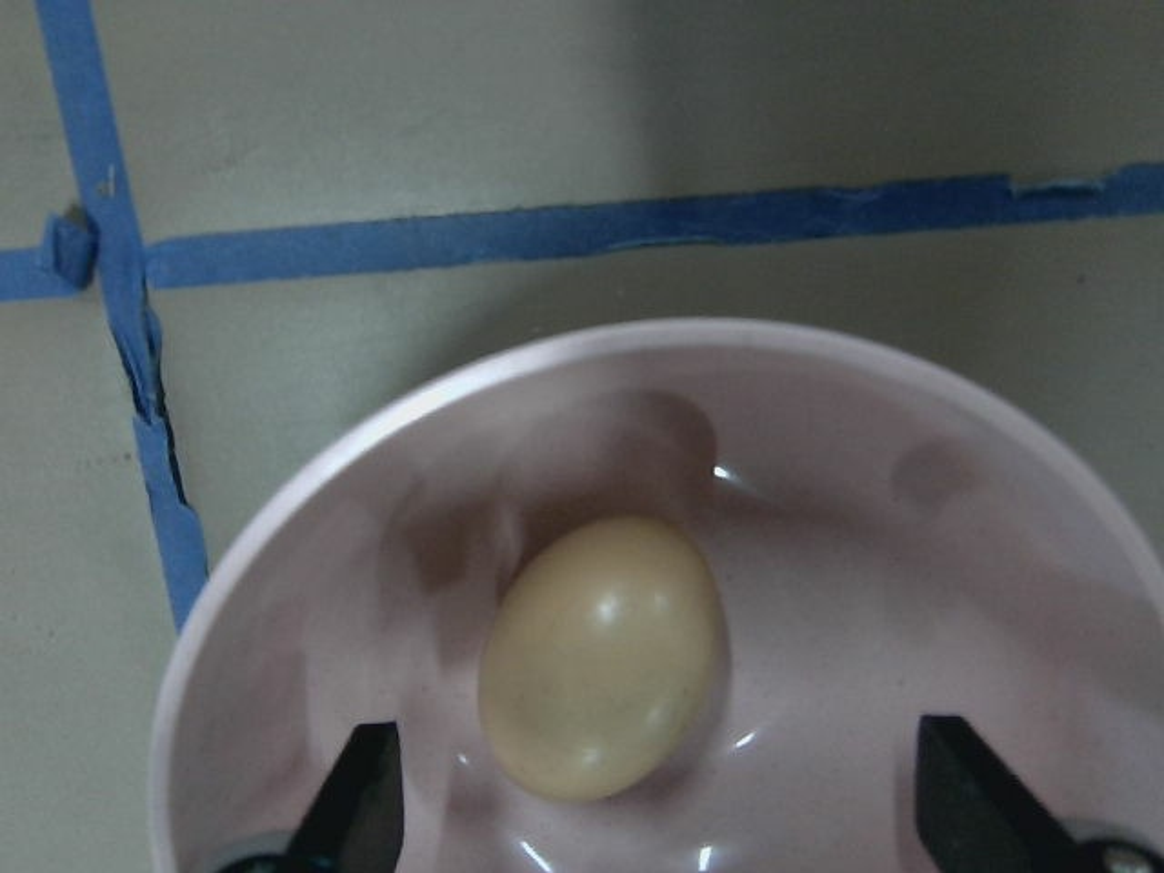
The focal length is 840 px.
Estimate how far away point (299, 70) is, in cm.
15.6
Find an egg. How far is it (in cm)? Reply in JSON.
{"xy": [606, 653], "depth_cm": 14.7}
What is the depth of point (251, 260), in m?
0.165
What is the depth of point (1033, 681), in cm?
14.2
